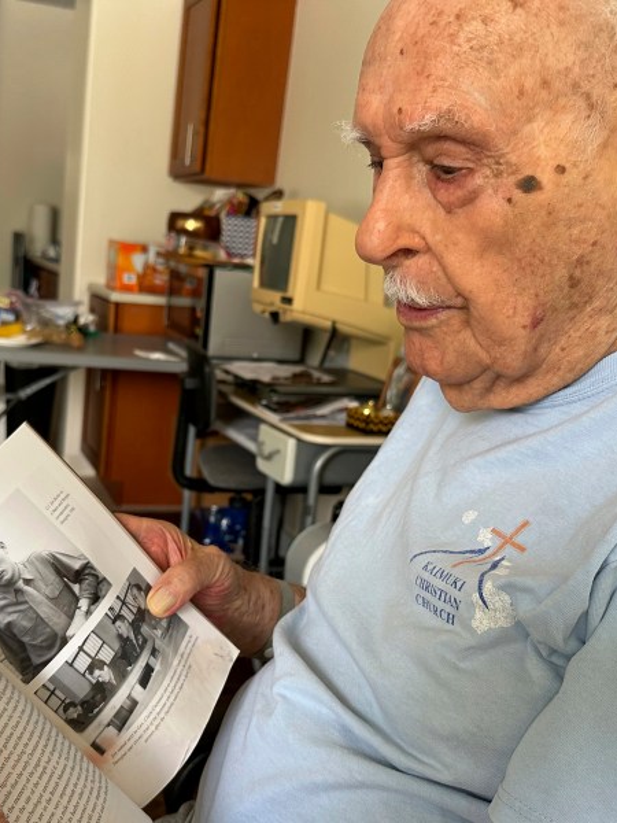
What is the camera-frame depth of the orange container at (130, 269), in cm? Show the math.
Opposite edges: (127, 241), (127, 292)
Actual size across the line of sight ~ 23.1 cm
Size in the image = 292 - 241 = 51 px
Focal length ~ 810 px
Depth = focal length * actual size / size in the image = 810 * 23.1 / 51 = 366.9 cm
